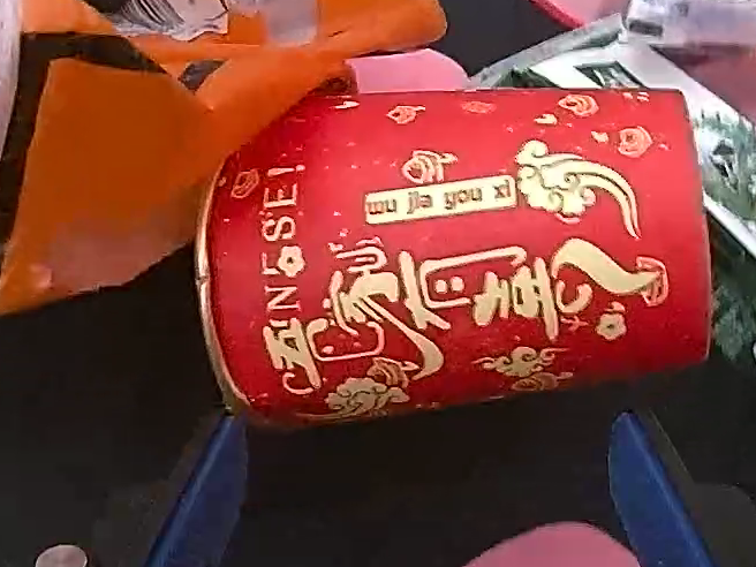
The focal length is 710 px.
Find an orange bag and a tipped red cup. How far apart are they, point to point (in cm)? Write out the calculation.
Orange bag: at (148, 115), depth ≈ 10.8 cm
Tipped red cup: at (460, 254), depth ≈ 11.5 cm
Gap across the image ≈ 5.5 cm
Depth gap = 11.5 - 10.8 = 0.7 cm
Total distance = √(gap across the image² + depth gap²) = √(5.5² + 0.7²) = 5.5 cm
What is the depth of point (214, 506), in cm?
9.7
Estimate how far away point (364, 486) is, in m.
0.149
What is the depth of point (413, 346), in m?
0.118
